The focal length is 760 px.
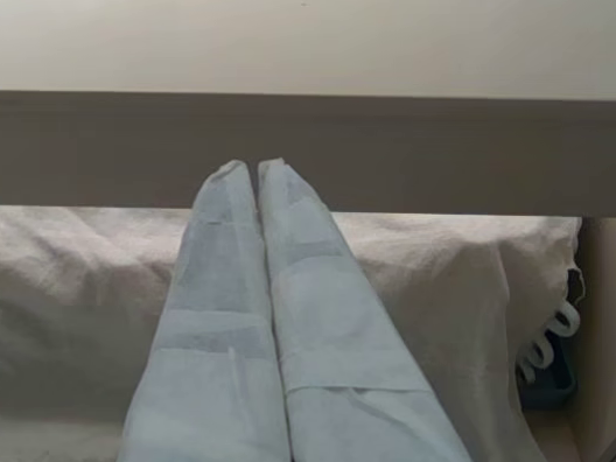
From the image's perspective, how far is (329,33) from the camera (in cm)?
46.3

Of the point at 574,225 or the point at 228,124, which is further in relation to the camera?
the point at 574,225

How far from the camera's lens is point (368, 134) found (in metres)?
0.444

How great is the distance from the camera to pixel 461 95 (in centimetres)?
43.3

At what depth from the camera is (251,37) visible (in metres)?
0.456

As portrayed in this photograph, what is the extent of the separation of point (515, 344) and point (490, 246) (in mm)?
125

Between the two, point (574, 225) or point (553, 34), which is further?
point (574, 225)

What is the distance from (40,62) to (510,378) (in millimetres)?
576

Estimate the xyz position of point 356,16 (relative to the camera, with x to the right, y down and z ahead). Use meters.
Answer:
(0.028, -0.133, 0.479)

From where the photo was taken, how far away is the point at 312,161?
456 millimetres

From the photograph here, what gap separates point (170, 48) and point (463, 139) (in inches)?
7.02

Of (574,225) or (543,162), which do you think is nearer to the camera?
(543,162)

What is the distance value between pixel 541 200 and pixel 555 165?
0.031m

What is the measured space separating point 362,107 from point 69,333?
0.457 m

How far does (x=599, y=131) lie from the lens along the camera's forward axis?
1.499 ft

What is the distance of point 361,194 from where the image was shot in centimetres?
48.0

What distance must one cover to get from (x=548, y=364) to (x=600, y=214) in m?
0.359

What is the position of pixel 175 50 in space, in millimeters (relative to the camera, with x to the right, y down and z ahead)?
(-79, -107, 441)

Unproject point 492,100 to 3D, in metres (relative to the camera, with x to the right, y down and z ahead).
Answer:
(0.099, -0.072, 0.435)

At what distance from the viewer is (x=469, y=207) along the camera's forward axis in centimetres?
49.9

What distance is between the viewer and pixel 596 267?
80.4 cm
